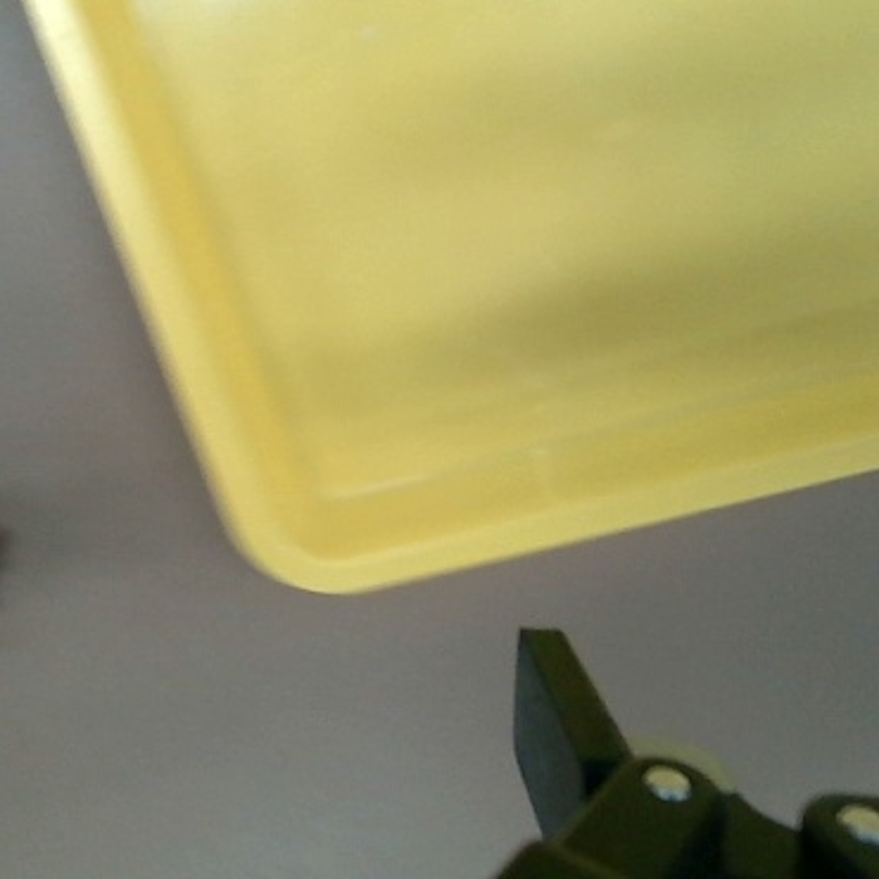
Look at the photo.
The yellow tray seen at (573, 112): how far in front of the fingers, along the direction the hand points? The yellow tray seen at (573, 112) is 15.5 centimetres ahead.
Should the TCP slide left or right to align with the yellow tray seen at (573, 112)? For the yellow tray seen at (573, 112), it's right.
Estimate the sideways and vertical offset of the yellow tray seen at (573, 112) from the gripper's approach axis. To line the gripper up with the yellow tray seen at (573, 112) in its own frame, it should move 9.8 centimetres to the right and 10.9 centimetres up.
